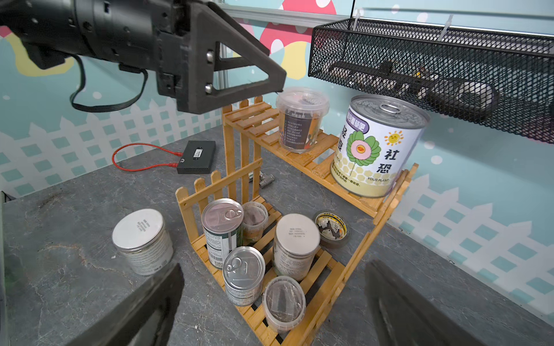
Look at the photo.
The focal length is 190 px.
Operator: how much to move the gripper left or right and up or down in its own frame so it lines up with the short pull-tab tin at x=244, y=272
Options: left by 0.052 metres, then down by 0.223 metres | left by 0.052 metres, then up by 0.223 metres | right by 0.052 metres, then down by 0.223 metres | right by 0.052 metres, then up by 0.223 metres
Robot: left by 0.052 metres, then down by 0.223 metres
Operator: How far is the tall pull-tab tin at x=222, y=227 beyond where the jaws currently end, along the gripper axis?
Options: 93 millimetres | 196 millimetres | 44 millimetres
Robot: 196 millimetres
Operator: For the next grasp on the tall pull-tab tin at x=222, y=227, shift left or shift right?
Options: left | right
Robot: left
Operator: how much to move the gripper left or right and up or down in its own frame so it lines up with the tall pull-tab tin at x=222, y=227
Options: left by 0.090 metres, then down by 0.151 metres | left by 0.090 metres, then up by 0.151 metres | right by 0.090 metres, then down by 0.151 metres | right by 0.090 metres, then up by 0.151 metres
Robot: left by 0.090 metres, then down by 0.151 metres
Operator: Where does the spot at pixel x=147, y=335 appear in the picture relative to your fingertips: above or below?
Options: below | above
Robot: below
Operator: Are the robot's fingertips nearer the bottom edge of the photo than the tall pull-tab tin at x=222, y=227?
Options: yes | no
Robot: yes
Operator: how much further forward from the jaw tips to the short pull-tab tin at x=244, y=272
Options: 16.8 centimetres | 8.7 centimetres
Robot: 16.8 centimetres
